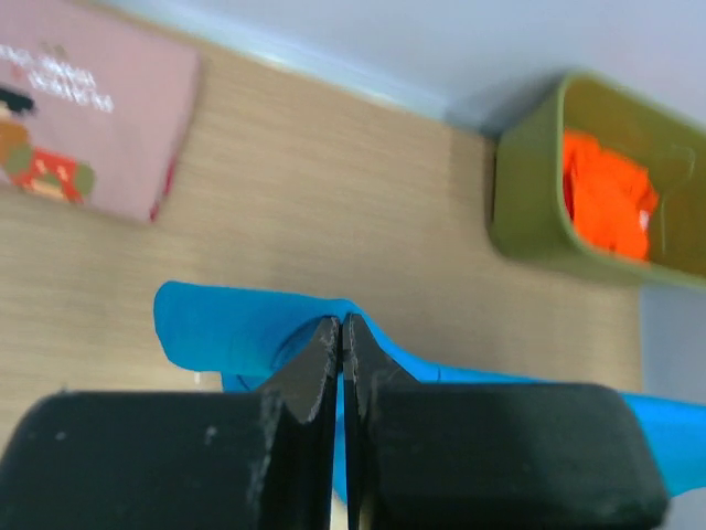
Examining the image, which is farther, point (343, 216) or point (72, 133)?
point (343, 216)

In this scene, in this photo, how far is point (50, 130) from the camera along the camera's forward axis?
0.46 m

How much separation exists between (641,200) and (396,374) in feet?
2.92

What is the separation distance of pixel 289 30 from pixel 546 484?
667 millimetres

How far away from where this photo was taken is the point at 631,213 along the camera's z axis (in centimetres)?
74.9

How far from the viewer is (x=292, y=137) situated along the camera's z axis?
607 millimetres

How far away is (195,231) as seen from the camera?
536 millimetres

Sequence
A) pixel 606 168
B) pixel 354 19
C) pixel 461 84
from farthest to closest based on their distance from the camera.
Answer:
1. pixel 606 168
2. pixel 461 84
3. pixel 354 19

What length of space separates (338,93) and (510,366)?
49.7 cm

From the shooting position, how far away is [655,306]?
0.82m

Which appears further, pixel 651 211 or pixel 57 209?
pixel 651 211

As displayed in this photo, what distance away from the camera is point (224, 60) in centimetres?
58.8

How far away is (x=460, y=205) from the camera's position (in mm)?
699

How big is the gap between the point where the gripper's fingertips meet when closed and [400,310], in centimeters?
48.3

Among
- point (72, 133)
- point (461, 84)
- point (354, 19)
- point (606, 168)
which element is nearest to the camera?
point (72, 133)

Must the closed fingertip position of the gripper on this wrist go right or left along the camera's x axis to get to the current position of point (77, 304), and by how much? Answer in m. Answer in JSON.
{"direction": "left", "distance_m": 0.302}

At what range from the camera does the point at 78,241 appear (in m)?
0.48

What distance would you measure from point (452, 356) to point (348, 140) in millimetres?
355

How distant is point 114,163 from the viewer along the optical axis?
0.48 metres

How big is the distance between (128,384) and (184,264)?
5.87 inches

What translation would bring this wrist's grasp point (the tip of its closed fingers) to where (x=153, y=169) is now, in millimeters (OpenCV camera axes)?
(-226, -130, 345)

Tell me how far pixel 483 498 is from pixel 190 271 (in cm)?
53.8

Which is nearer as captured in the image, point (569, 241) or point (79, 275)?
point (79, 275)

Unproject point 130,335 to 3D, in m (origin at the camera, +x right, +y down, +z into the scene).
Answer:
(-0.254, 0.077, 0.488)

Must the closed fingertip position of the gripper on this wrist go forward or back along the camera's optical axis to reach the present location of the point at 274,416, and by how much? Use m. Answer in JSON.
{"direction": "back", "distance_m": 0.115}

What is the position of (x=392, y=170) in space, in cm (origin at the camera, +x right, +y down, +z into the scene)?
(5.8, -14.7, 66.0)

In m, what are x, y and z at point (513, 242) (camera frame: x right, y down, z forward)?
(0.244, -0.038, 0.661)
